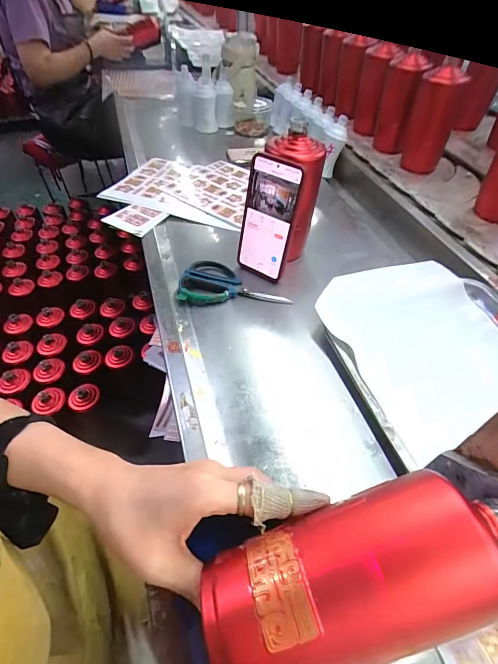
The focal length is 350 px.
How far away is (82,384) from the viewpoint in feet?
2.981

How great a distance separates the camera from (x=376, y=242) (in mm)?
631

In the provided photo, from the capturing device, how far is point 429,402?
0.576 m

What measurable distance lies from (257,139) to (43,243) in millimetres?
874

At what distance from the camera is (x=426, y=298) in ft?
1.678

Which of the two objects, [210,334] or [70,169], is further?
[70,169]

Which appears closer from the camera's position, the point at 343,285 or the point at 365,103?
the point at 343,285

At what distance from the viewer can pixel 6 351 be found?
3.135ft

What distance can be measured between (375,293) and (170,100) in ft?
3.437

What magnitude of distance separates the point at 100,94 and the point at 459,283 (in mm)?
1307

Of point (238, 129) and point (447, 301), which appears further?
point (238, 129)

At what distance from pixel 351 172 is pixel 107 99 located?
908 mm

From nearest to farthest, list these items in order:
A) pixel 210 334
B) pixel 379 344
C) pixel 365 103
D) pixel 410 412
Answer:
pixel 210 334 < pixel 379 344 < pixel 410 412 < pixel 365 103

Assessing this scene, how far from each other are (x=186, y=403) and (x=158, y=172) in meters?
0.571

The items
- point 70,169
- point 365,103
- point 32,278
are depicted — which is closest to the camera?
point 365,103

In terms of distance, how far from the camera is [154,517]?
0.235 meters

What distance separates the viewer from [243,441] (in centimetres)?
37.5

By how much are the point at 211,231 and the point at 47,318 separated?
694 millimetres

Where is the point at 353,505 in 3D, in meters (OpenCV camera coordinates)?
(0.067, 0.111, 0.225)

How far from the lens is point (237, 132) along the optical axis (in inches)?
39.15

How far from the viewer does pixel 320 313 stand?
479 millimetres

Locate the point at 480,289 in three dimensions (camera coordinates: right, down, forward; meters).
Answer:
(0.338, -0.062, 0.514)

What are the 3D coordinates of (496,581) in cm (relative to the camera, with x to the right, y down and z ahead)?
(13.8, 13.9, 19.6)
